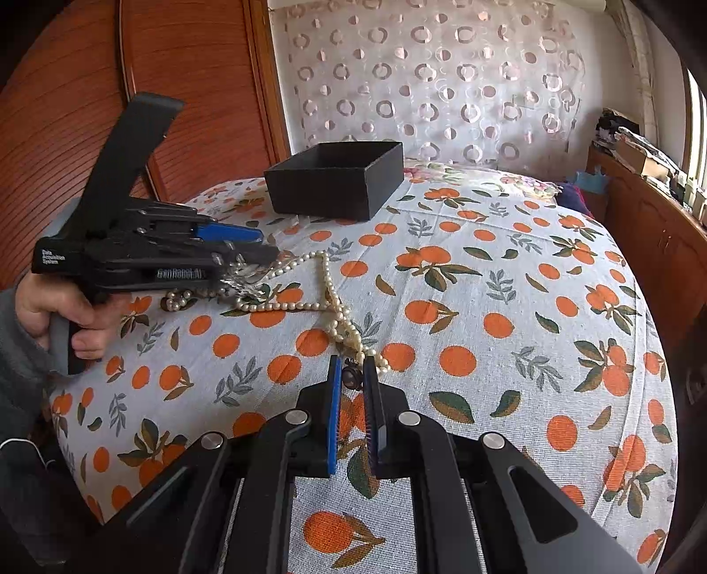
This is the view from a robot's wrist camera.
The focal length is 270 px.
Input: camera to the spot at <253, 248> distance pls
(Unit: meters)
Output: 0.186
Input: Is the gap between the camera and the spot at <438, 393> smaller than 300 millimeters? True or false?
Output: True.
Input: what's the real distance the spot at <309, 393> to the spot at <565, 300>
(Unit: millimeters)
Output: 194
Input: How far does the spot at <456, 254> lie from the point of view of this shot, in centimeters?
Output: 21.5
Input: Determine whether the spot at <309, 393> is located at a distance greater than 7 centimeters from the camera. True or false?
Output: True.
